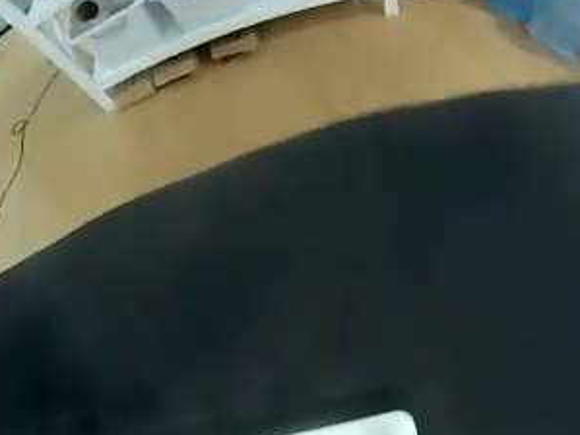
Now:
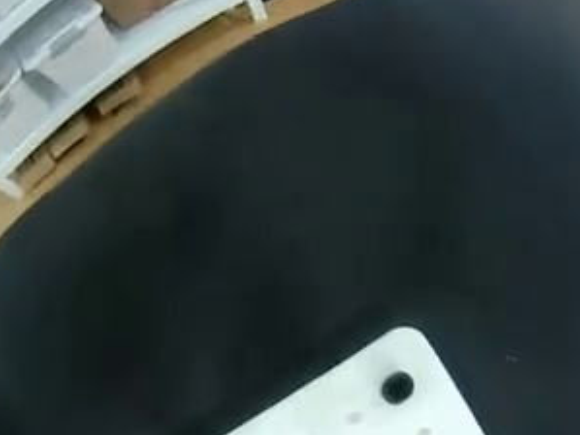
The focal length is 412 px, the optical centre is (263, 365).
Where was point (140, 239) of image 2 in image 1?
[236, 268]
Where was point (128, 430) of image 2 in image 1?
[190, 411]
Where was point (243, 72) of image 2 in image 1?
[357, 144]
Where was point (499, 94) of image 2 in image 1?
[556, 242]
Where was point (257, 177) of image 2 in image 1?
[340, 253]
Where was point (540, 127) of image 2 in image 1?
[575, 283]
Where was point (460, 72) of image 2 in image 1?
[533, 211]
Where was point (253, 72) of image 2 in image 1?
[365, 148]
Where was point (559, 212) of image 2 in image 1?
[555, 361]
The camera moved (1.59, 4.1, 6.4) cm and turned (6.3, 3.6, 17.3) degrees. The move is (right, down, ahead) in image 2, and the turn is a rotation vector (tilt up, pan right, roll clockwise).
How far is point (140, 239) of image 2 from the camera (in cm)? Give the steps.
Match in image 1: (236, 268)
Lens distortion: too large to triangulate
Depth: about 19.6 cm
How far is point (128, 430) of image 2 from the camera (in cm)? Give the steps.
Match in image 1: (190, 411)
Lens distortion: too large to triangulate
Depth: about 18.4 cm
